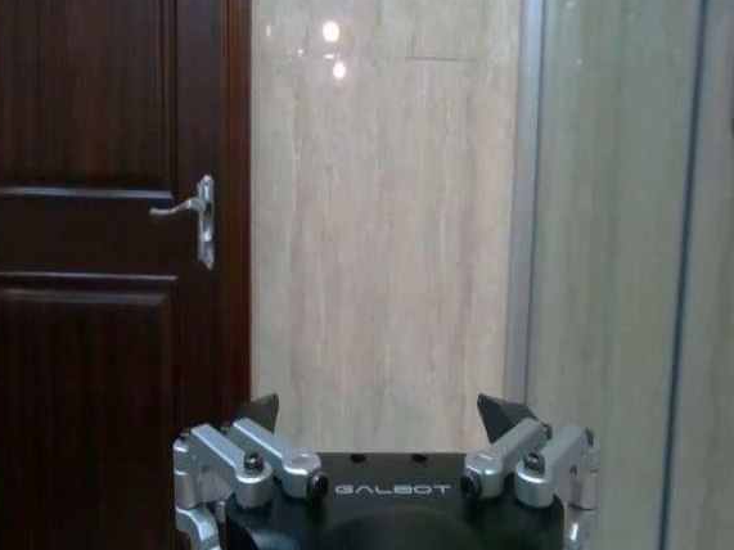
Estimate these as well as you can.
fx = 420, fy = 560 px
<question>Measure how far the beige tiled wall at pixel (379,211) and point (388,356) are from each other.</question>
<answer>About 21.8 cm.</answer>
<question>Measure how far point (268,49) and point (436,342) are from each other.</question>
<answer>About 54.1 cm.</answer>
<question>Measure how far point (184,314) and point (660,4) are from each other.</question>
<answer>About 91.6 cm.</answer>
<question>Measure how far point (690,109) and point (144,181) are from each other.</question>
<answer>About 94.3 cm.</answer>
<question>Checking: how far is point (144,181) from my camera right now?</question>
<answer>It's 89.2 cm away.</answer>
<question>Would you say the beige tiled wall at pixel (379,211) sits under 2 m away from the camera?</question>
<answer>Yes</answer>
